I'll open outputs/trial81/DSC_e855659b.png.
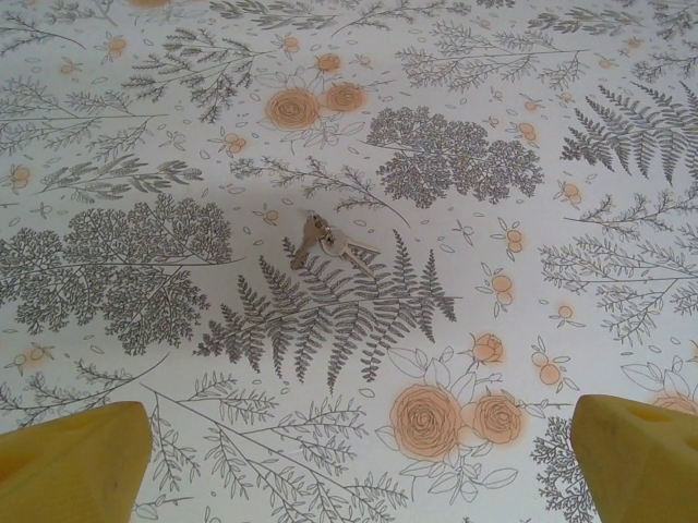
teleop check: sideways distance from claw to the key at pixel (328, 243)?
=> left: 0.018 m
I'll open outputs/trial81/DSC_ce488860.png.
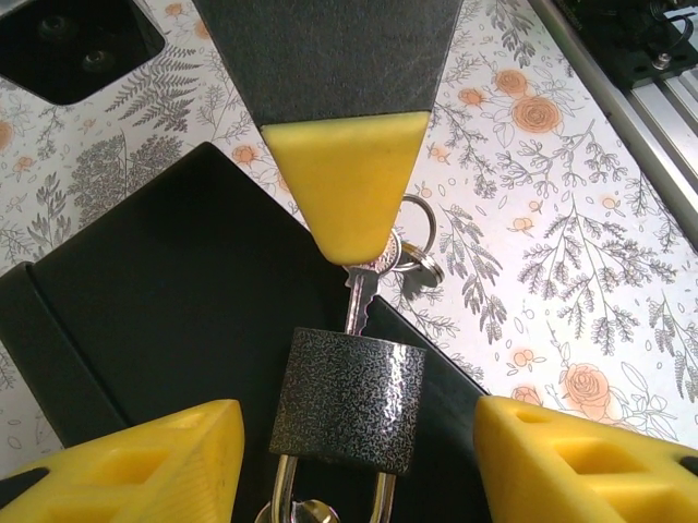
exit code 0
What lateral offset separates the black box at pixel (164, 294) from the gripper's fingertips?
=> left: 0.057 m
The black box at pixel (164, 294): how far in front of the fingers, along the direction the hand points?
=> 0.038 m
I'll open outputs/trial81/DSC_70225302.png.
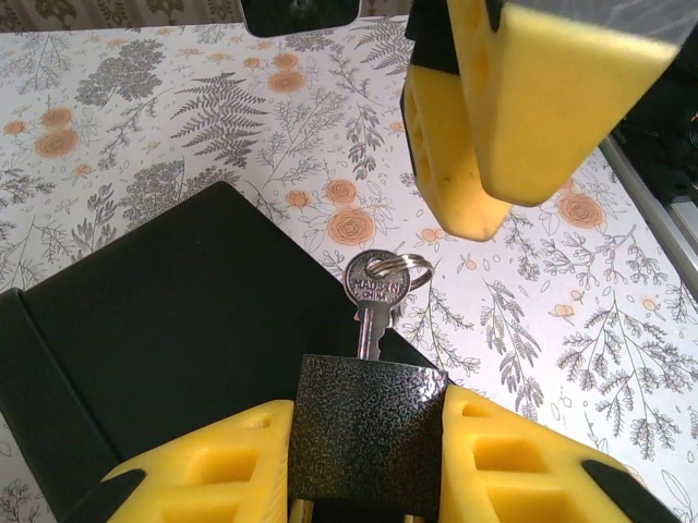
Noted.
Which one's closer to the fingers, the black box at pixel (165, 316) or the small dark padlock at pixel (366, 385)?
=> the small dark padlock
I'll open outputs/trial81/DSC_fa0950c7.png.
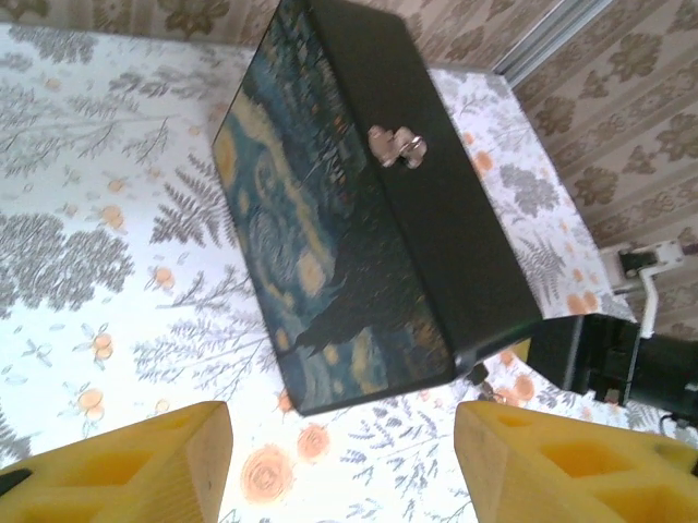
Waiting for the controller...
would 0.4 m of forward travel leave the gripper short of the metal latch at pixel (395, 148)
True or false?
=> false
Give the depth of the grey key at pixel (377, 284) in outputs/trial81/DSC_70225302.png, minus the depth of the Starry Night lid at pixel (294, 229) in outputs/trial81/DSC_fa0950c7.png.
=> -0.179 m
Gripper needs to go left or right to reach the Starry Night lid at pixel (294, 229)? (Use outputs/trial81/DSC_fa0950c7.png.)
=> left
